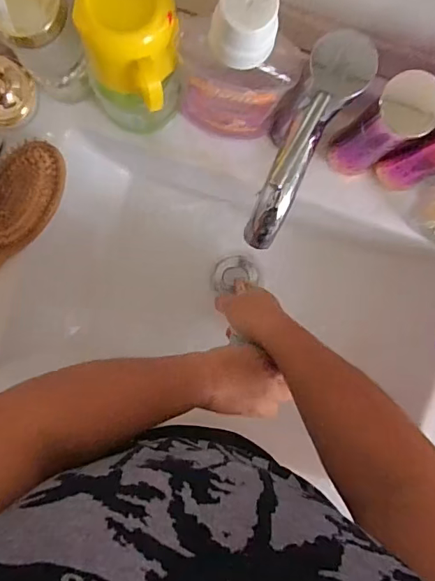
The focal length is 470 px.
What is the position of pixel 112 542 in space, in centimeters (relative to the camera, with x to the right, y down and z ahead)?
(-4.5, 10.8, 20.0)

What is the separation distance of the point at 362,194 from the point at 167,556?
449mm

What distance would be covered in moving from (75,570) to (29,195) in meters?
0.39

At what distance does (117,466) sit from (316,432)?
0.21 metres

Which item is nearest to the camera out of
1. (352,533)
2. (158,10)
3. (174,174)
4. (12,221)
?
(352,533)

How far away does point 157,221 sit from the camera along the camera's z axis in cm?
62.5

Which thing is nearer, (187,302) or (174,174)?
(174,174)

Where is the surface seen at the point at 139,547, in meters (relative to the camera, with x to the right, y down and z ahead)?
(-0.034, 0.112, 0.205)

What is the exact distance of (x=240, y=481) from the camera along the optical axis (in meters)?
0.26

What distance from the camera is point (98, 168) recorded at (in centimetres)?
55.7

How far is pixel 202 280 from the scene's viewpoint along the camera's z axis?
0.67m

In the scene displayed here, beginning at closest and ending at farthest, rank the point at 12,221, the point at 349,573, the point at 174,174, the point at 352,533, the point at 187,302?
the point at 349,573, the point at 352,533, the point at 12,221, the point at 174,174, the point at 187,302

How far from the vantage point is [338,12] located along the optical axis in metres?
0.41

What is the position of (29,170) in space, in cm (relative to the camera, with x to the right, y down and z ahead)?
(-19.3, -12.2, 48.0)

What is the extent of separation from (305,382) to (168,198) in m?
0.31

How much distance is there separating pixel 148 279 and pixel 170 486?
1.393ft

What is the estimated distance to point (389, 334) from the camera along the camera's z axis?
0.57 m

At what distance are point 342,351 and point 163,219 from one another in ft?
0.95

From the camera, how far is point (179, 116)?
494 mm

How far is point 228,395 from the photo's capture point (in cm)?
48.9

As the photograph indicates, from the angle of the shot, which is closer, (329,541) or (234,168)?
(329,541)

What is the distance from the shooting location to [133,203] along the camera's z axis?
0.60 m

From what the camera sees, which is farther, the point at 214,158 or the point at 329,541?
the point at 214,158
